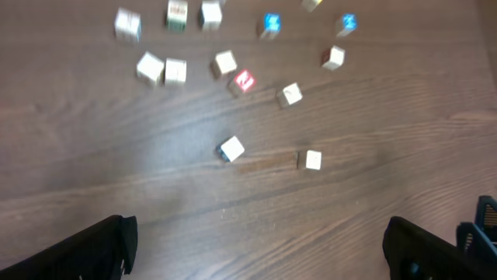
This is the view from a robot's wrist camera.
Question: Compared with the red-print cube @ (242, 82), is the skewed numbered cube @ (230, 148) down or up in the picture?
Answer: down

Question: Is the gripper to the right or left of the skewed numbered cube @ (230, 148) in the image?
Answer: right

Question: right or left: the red-print cube @ (242, 82) position relative to gripper in the photo?
Answer: left

Question: Advancing 60 cm: do the gripper fingertips stop short of the red-print cube @ (242, 82)?
Answer: no

